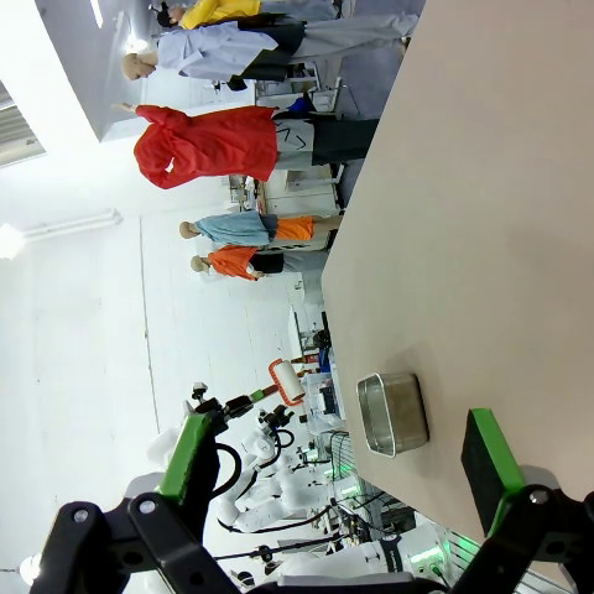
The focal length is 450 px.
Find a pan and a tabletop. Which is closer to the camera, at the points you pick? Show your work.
Pan: pixel (392, 412), depth ~ 60.2 cm
Tabletop: pixel (545, 186), depth ~ 30.1 cm
Depths: 30.1 < 60.2
Answer: tabletop
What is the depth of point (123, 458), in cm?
448.4
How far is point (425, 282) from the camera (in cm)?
55.7
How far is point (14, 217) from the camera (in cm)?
444.8
